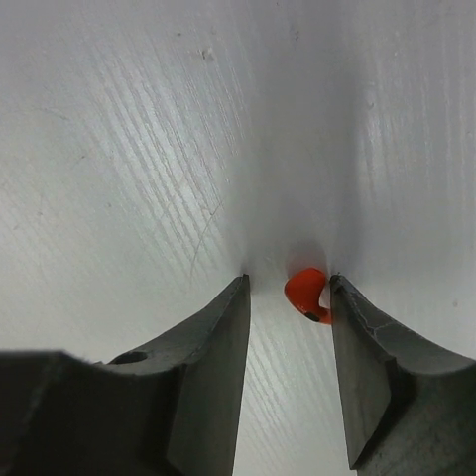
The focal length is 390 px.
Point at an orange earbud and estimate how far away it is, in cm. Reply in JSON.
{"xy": [302, 290], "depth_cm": 14.7}
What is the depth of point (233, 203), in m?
0.133
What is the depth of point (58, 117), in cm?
11.6
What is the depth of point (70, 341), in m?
0.164
